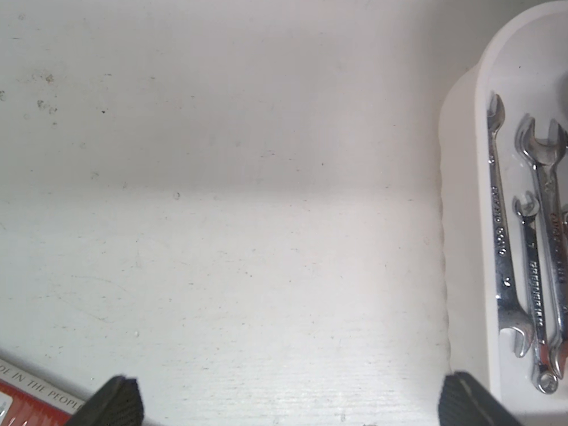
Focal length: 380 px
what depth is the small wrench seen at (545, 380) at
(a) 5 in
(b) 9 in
b
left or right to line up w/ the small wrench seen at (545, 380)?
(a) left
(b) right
b
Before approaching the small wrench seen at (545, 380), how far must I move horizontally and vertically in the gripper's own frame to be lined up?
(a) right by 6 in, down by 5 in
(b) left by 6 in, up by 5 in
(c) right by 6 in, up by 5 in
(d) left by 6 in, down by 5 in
a
